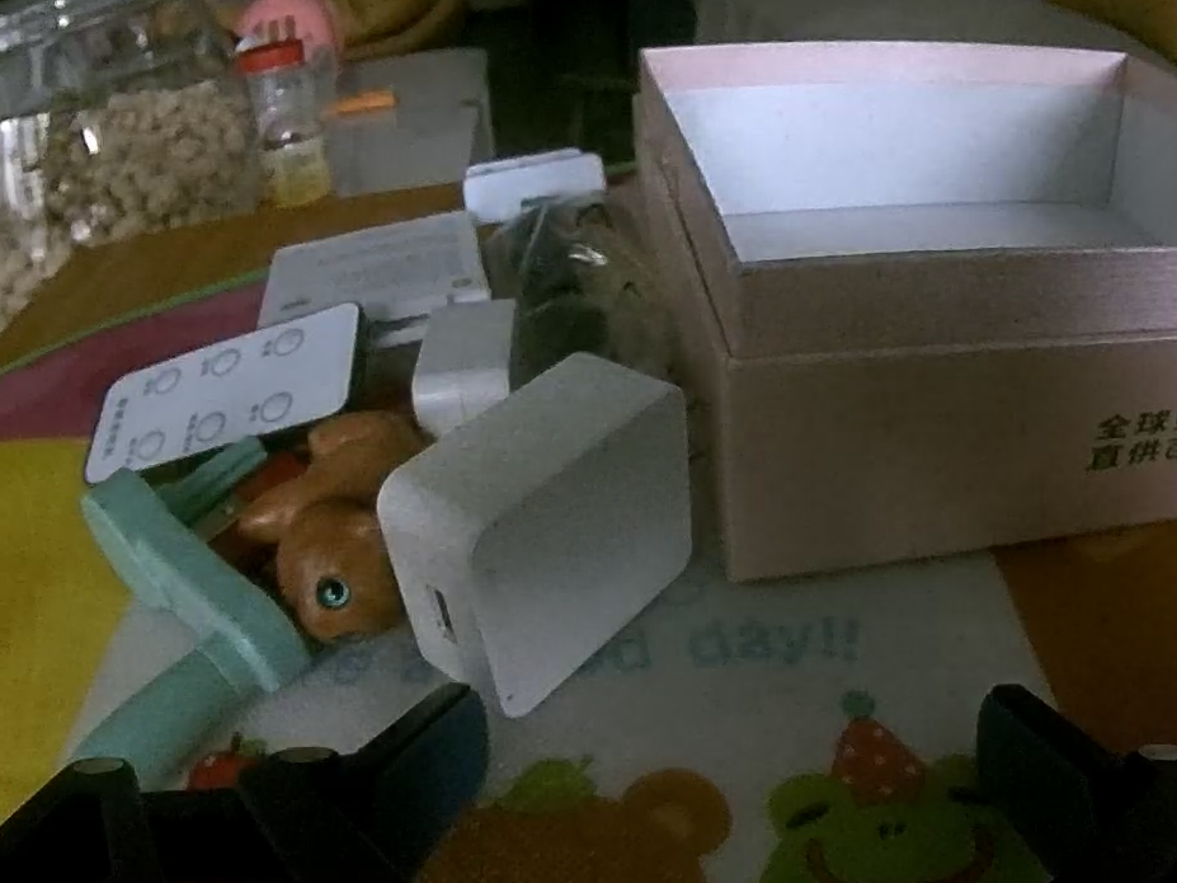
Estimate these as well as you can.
Which half of the picture would contain the white remote, left or right, after a flip that keeps the left and right edges where they are?
1) right
2) left
Answer: 2)
If a robot used the white charger block located at (546, 541)'s position as its estimate of where the white remote is, which way would that estimate be off in the image, left or right?
1) left
2) right
Answer: 2)
Which side of the white charger block located at (546, 541), right or left in the camera view, faces away from the orange toy?
1) right
2) left
Answer: 1)
To group a napkin with the orange toy, which side of the photo, left or right, should it be placed on?
1) left
2) right
Answer: 1)
